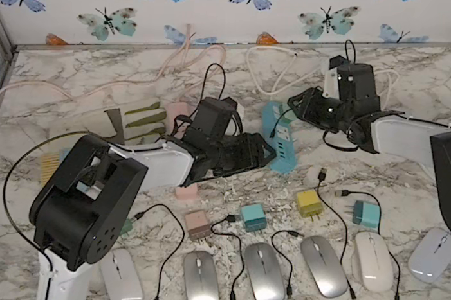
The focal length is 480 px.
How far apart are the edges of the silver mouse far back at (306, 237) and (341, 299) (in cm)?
11.9
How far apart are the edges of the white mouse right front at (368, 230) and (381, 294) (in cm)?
10.9
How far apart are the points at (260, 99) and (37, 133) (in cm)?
50.6
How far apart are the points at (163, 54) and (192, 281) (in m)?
0.573
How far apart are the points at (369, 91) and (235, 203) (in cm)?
34.4
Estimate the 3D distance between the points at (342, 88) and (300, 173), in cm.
23.4
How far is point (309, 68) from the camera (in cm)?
118.6
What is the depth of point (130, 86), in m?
1.154
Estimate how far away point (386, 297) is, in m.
0.851
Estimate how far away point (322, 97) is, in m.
0.946
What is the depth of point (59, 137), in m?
0.573
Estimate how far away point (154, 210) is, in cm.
95.4
